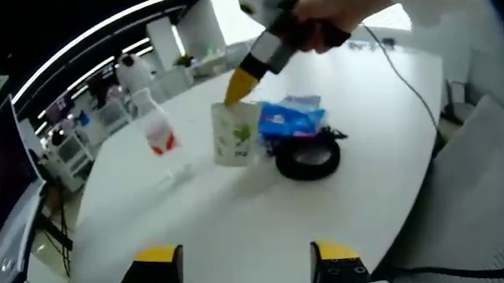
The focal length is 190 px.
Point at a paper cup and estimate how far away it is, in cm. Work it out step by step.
Position in the image: (235, 123)
Edges: (213, 134), (256, 134)
Span in the image = 256 - 213 = 43 px
Actual span ~ 5.5 cm
Depth = focal length * actual span / span in the image = 190 * 5.5 / 43 = 24.3 cm
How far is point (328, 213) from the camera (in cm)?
20.3
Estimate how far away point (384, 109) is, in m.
0.323
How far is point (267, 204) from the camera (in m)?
0.244
